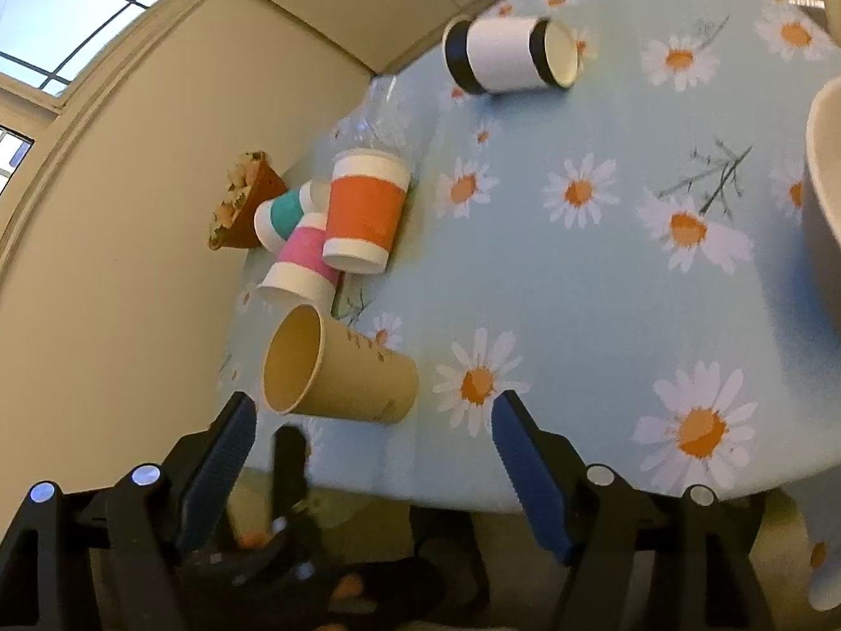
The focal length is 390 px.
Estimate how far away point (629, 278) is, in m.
0.167
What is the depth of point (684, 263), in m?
0.144
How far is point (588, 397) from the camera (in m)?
0.165
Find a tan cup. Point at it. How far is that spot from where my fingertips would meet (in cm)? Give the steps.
Where the fingertips would meet: at (374, 407), depth ≈ 12.9 cm
Tan cup: at (320, 369), depth ≈ 20.3 cm
Forward = object depth − fingertip depth = 20.3 − 12.9 = 7.4 cm
Right of the fingertips ≈ -2.8 cm
Down from the fingertips ≈ 0.0 cm
Straight-line distance = √(forward² + right² + down²) = √(7.4² + (-2.8)² + 0.0²) = 7.9 cm
